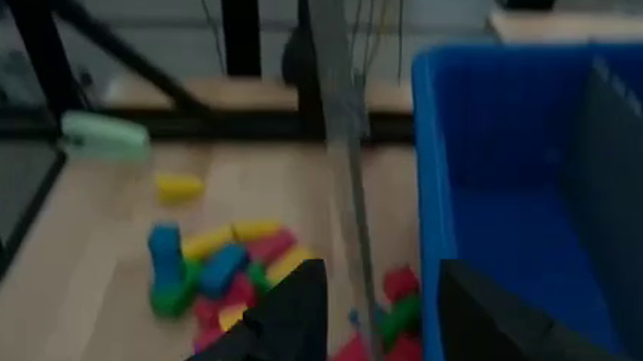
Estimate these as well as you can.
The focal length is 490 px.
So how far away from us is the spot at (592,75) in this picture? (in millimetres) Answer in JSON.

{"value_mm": 503}

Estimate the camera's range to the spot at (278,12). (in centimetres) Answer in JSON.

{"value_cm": 281.2}

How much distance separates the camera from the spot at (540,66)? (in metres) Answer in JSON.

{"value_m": 0.515}

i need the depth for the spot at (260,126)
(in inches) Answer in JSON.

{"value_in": 29.3}

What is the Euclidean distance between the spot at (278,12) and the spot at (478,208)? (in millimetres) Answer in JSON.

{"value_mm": 2469}

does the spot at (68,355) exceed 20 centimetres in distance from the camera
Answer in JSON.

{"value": true}

